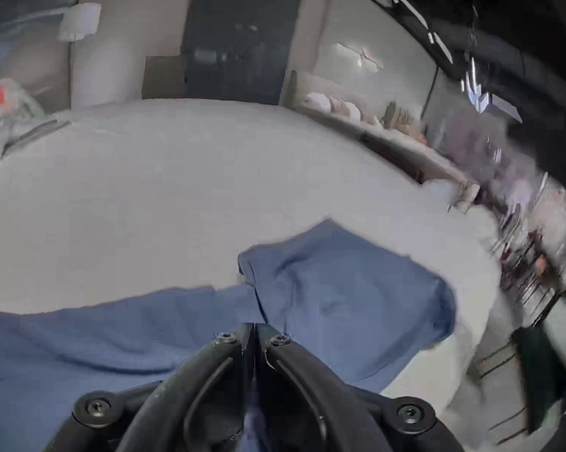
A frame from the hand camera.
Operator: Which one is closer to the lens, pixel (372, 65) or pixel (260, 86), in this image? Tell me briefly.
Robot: Should be pixel (260, 86).
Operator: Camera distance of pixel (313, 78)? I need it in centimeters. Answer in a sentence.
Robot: Its depth is about 257 centimeters.
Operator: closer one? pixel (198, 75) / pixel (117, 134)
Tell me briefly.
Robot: Pixel (117, 134), I think.
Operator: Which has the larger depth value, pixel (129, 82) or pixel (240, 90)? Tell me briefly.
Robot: Pixel (240, 90), by depth.
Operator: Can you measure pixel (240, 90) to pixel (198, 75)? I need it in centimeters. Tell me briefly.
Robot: About 59 centimeters apart.
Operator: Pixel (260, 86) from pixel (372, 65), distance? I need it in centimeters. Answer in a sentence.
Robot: That's roughly 219 centimeters.
